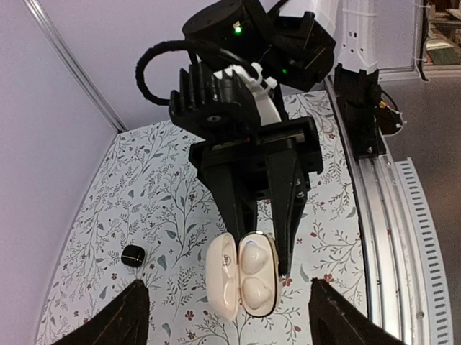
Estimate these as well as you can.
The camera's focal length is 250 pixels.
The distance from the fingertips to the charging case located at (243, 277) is 4.2 cm.
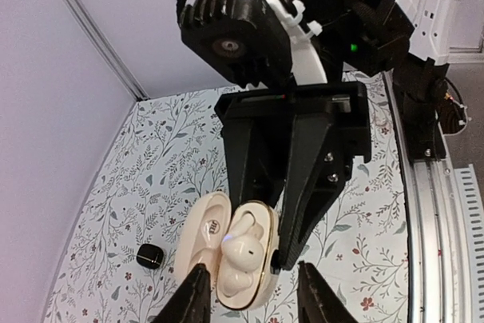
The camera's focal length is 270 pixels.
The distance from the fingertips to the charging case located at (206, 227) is 3.7 cm.
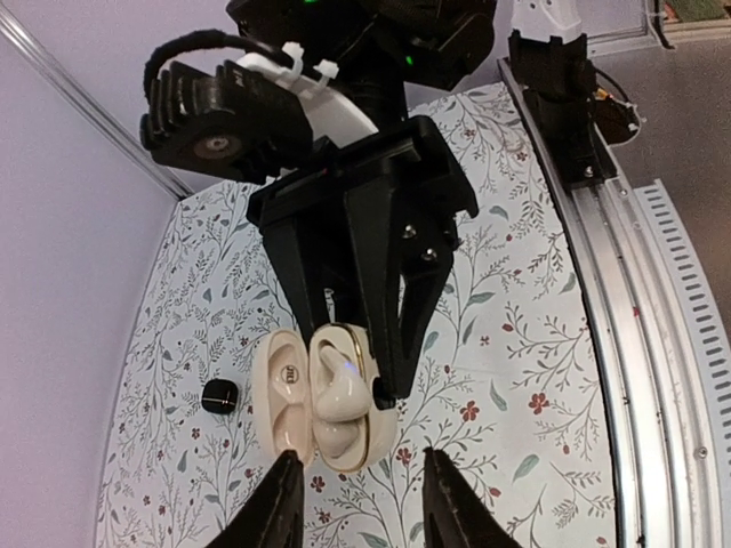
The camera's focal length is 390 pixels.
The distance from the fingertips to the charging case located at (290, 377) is 5.0 cm.
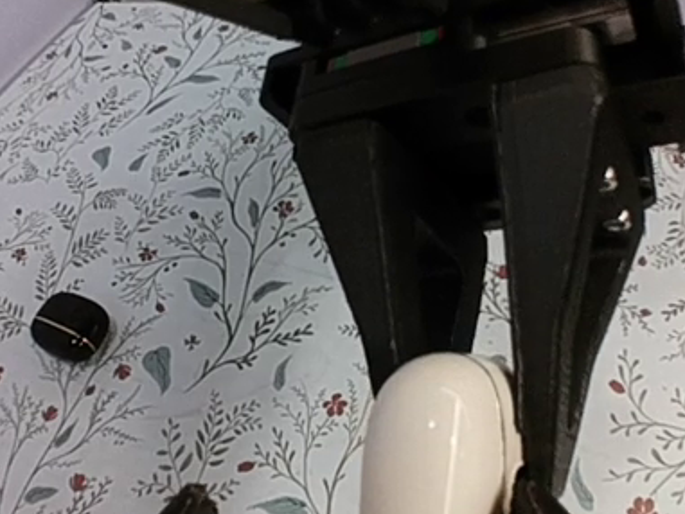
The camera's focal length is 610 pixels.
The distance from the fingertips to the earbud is 1.8 cm.
